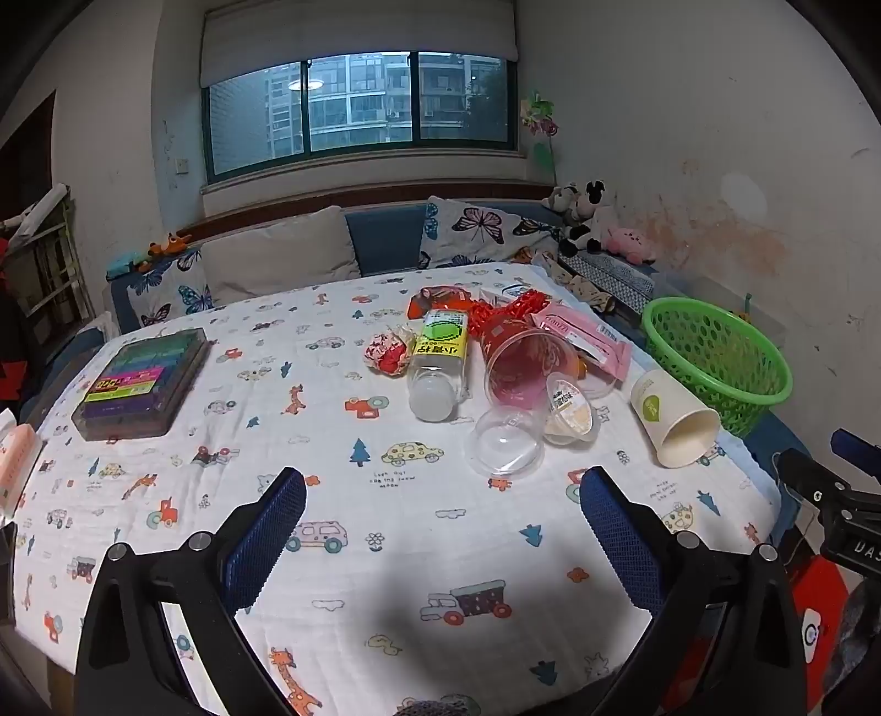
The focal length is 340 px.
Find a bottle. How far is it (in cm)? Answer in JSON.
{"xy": [435, 376], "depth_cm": 30.8}
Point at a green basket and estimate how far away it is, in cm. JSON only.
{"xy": [705, 346], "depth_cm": 47.8}
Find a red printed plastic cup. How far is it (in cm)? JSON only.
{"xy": [521, 354], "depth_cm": 37.7}
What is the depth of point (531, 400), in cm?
33.8
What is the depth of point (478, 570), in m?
0.199
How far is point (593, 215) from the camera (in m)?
1.248
